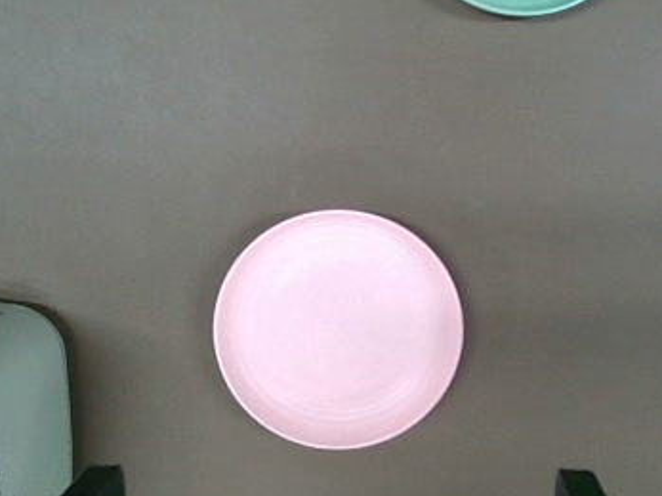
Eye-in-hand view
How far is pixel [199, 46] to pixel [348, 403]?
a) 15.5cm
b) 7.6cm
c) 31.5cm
c) 31.5cm
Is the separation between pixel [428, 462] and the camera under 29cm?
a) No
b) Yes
a) No
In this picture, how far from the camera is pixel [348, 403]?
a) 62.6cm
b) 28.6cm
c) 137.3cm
a) 62.6cm
